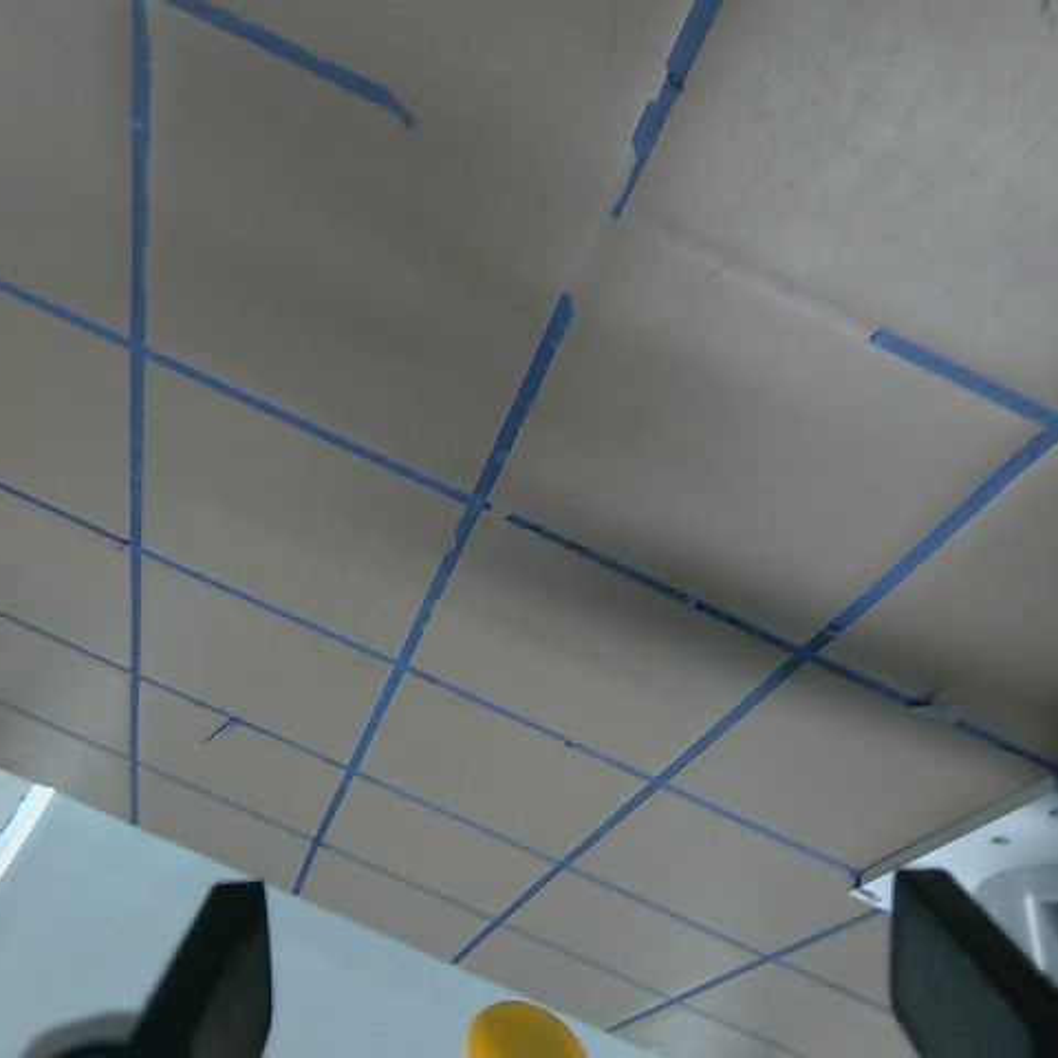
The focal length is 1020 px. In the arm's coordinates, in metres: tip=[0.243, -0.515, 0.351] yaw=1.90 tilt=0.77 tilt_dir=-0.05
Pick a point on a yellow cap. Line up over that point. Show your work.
Yellow cap: pixel (530, 1023)
Where the gripper would land: (837, 53)
Gap right in the picture ≈ -0.014 m
Gap up in the picture ≈ -0.138 m
Picture right, in the arm's axes = (cos(yaw), sin(yaw)) = (cos(1.90), sin(1.90)) = (-0.323, 0.946)
Picture up, in the arm's axes = (-sin(yaw), cos(yaw)) = (-0.946, -0.323)
Move = gap right × picture right + gap up × picture up = -0.014 × (-0.323, 0.946) + (-0.138) × (-0.946, -0.323) = (0.135, 0.031) m
Target = tip + move = (0.243, -0.515) + (0.135, 0.031) = (0.378, -0.484) m
Distance to move = √(0.135² + 0.031²) = 0.139 m
Lined up to begin with (within 0.02 m)? 0.139 ≥ 0.02, so no
